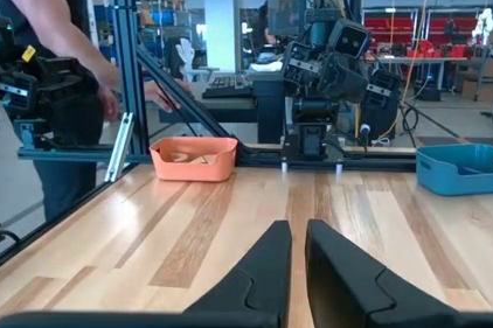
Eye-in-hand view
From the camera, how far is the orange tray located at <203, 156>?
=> Depth: 740 millimetres.
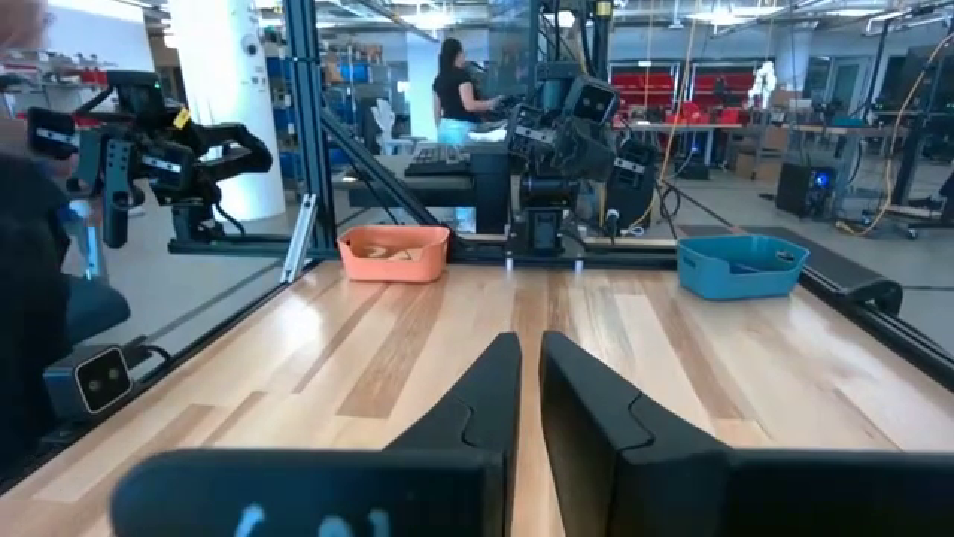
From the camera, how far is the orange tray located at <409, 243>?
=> Depth: 763 millimetres.
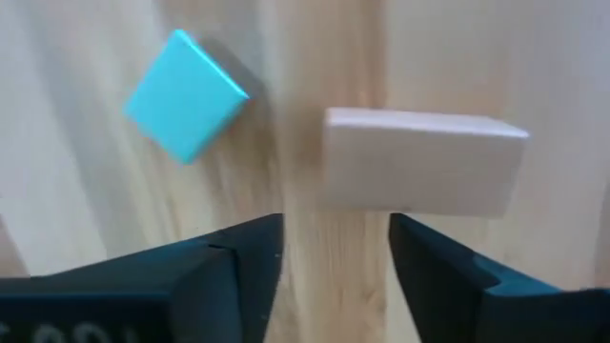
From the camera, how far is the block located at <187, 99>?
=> Depth: 103 millimetres.
